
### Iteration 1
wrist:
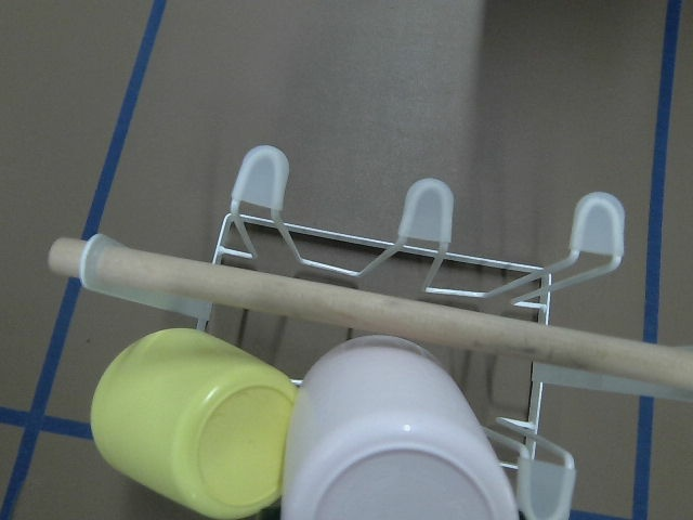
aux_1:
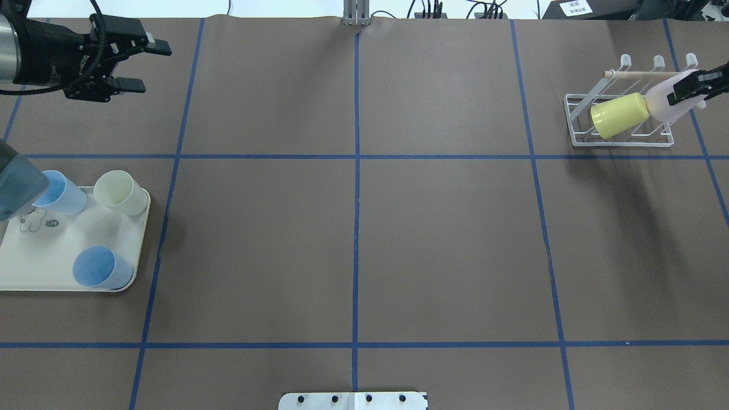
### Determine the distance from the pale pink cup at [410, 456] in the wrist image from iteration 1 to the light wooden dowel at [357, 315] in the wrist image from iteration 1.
Around 4.8 cm.


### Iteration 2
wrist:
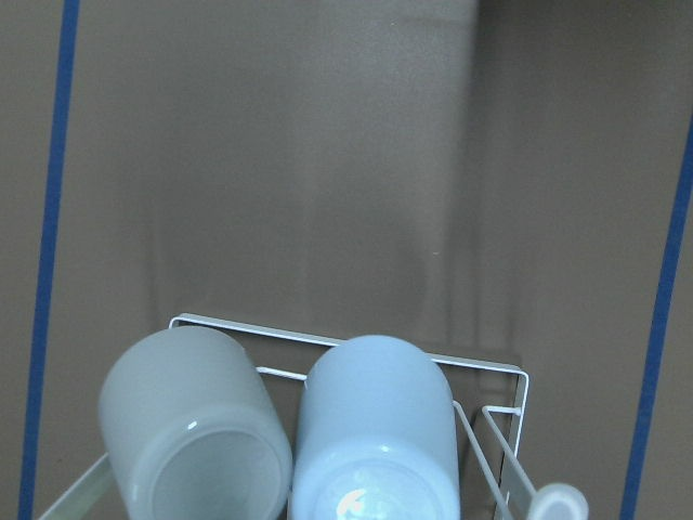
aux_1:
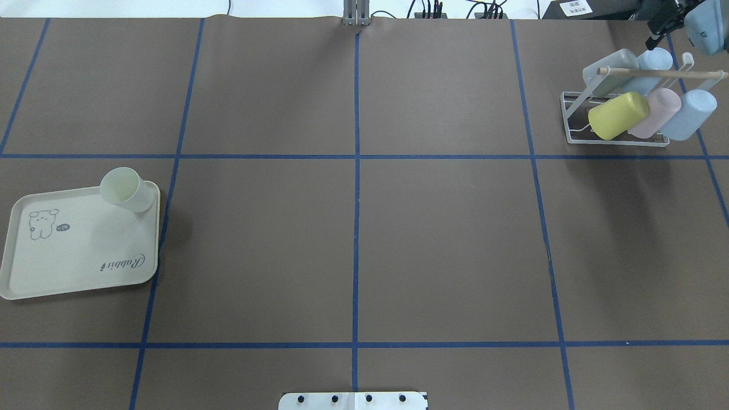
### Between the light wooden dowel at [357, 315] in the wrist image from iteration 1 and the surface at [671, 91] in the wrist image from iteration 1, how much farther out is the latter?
Roughly 21.3 cm farther from the camera.


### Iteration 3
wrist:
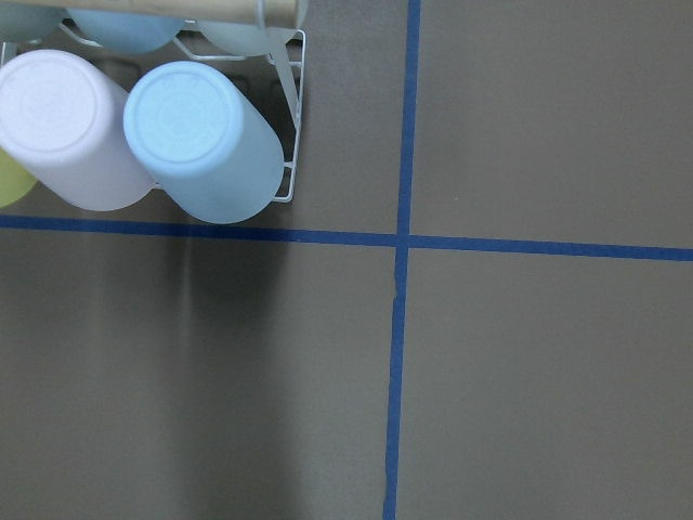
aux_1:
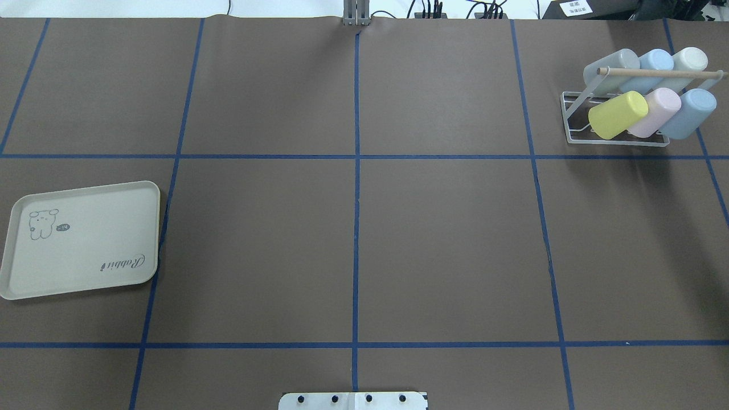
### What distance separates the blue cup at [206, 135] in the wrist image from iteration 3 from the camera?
Maybe 23.1 cm.

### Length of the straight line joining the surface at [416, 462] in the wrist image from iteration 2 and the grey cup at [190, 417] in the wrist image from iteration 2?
That's roughly 7.8 cm.

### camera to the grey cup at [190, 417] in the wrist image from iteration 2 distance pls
I'd say 16.8 cm.

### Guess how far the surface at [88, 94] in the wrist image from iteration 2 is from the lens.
31.7 cm from the camera.

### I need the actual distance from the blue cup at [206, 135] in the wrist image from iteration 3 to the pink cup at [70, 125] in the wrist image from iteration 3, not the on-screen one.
Roughly 6.4 cm.

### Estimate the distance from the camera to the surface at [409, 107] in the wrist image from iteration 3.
Somewhere near 39.8 cm.

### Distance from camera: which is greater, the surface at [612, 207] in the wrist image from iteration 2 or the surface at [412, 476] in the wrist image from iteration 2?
It's the surface at [612, 207] in the wrist image from iteration 2.

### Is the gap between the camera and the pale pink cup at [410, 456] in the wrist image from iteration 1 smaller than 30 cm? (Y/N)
Y

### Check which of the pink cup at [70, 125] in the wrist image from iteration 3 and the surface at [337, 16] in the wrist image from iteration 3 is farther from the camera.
That would be the surface at [337, 16] in the wrist image from iteration 3.

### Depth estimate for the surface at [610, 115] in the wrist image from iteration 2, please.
It's roughly 31.6 cm from the lens.

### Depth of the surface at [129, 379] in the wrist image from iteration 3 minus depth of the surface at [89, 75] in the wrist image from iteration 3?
15.1 cm farther.

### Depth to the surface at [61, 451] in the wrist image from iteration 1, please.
Maybe 32.2 cm.

